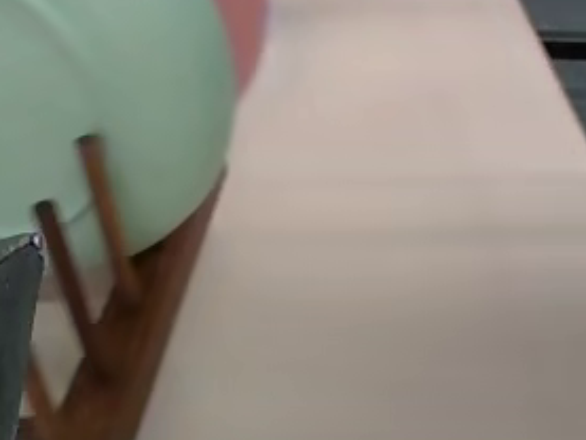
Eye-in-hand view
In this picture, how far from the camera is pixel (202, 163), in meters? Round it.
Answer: 0.32 m
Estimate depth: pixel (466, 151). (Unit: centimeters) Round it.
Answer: 41 cm
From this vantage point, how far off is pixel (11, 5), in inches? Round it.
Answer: 11 in
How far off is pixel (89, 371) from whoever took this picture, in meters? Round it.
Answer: 0.29 m
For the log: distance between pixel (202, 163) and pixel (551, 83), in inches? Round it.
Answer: 9 in
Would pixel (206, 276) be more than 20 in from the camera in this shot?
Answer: no
